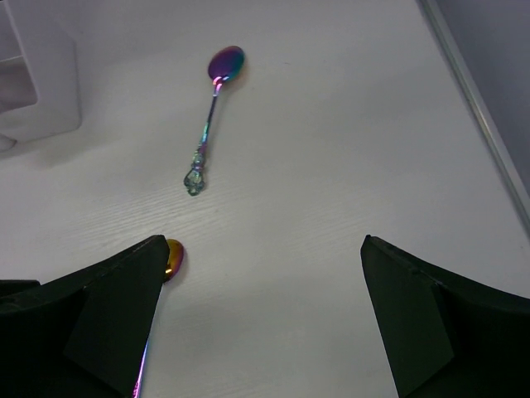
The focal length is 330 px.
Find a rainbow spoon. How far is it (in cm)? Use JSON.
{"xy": [211, 116], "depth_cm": 39.2}
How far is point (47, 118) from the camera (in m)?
0.39
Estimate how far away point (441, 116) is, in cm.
37.0
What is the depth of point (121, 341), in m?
0.10
